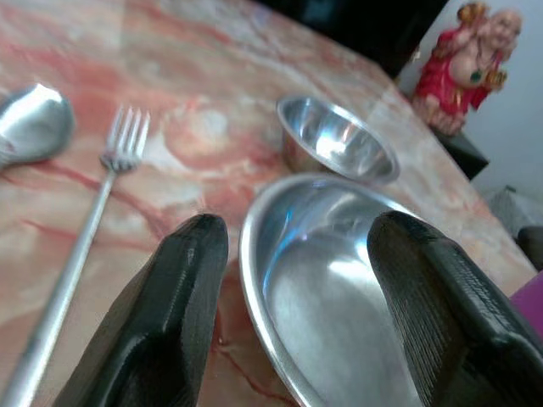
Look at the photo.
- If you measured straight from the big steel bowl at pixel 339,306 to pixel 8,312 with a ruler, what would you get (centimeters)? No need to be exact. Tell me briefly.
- approx 16 centimetres
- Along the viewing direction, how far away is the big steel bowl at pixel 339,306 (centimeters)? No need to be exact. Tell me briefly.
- I'd estimate 21 centimetres.
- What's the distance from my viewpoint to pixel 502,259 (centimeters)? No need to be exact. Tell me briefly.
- 37 centimetres.
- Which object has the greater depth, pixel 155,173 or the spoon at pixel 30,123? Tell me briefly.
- Pixel 155,173 is the farther one.
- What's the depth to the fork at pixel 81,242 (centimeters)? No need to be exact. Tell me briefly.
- Estimated at 17 centimetres.
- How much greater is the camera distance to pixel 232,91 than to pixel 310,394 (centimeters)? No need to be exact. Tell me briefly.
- 26 centimetres behind.
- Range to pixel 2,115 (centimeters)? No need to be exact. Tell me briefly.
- The camera is 18 centimetres from pixel 2,115.
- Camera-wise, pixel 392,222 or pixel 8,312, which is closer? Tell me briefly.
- Pixel 392,222 is in front.
